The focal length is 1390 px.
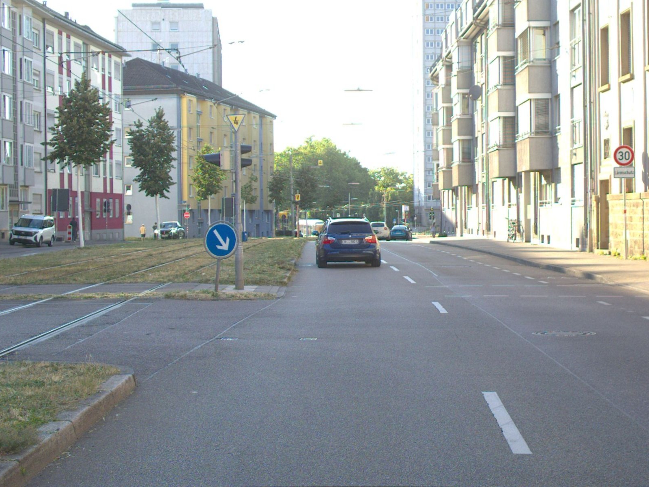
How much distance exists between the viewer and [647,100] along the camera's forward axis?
39301 mm

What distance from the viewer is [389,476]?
26.4 feet

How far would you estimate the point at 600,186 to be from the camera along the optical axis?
46174 mm

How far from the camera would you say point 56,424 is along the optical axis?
9.10 m

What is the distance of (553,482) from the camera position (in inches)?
311

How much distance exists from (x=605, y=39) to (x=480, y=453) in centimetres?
3797

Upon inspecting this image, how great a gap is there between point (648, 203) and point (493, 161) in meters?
37.9

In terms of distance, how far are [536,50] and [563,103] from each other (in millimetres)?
3152

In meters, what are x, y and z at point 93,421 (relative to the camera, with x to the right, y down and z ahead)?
(-1.56, 1.20, 9.43)

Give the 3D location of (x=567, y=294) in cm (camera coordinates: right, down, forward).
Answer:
(467, 96, 2663)

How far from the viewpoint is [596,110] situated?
4627 cm

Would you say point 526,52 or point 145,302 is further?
point 526,52

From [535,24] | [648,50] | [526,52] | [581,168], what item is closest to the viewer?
[648,50]

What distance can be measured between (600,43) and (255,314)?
28416 millimetres

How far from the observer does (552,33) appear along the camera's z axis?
56.5 meters

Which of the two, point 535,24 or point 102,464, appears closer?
point 102,464

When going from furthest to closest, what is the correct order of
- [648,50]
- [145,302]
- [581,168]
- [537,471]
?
[581,168]
[648,50]
[145,302]
[537,471]

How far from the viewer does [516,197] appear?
68521 mm

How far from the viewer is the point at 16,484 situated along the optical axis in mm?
7321

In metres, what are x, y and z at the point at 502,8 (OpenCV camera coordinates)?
(8.46, -11.09, 65.93)

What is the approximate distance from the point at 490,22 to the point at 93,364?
6245cm

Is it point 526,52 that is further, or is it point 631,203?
point 526,52

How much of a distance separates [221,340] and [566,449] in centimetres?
784
